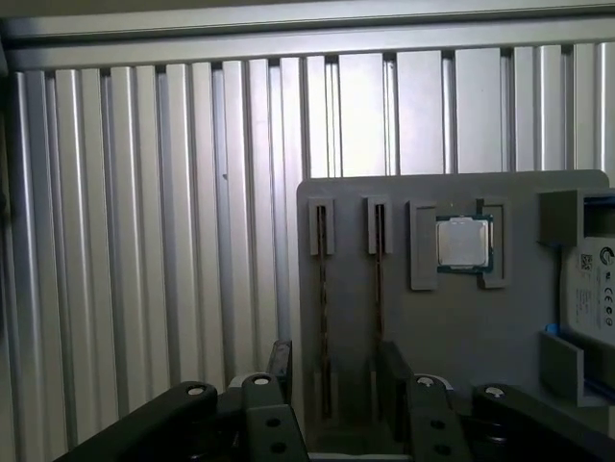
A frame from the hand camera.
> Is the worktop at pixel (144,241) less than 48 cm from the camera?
yep
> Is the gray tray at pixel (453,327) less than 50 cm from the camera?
yep
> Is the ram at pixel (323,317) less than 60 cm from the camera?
yep
